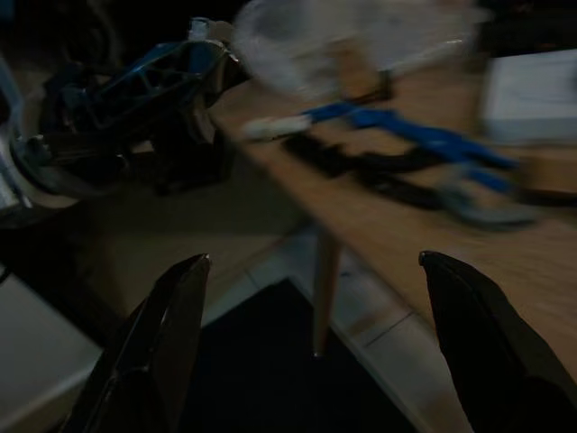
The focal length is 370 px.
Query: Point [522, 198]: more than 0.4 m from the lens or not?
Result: No.
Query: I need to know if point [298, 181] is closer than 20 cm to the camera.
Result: No.
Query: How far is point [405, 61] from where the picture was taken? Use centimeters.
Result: 39.0 cm.
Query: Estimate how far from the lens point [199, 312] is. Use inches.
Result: 4.1 in.
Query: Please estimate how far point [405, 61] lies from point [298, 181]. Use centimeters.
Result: 19.5 cm.
